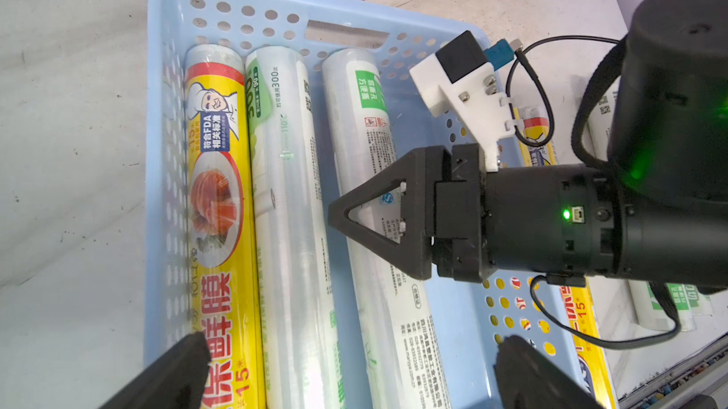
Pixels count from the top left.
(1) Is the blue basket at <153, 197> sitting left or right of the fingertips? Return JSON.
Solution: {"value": "left"}
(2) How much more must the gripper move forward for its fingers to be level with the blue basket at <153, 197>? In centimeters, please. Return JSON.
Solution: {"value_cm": 5.9}
